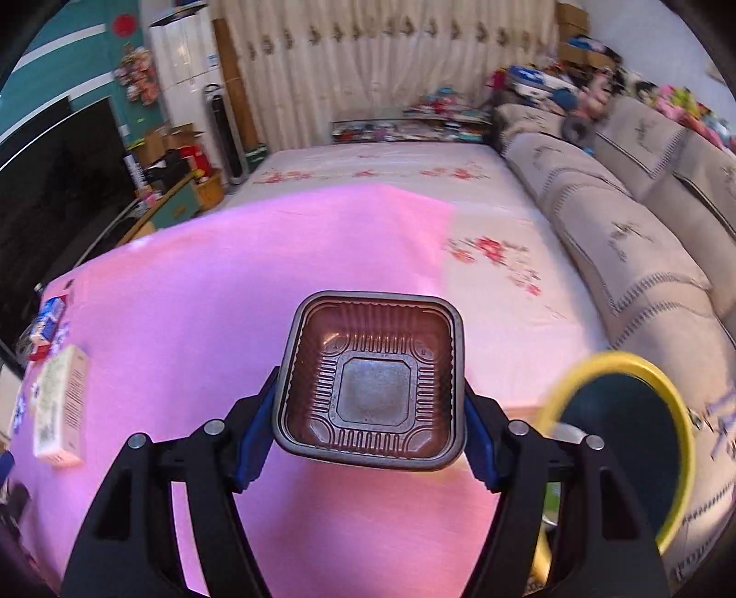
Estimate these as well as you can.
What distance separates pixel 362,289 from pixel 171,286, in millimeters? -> 199 mm
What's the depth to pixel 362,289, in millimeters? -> 211 mm
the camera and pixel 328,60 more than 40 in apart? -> yep
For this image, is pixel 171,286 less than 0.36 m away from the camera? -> yep
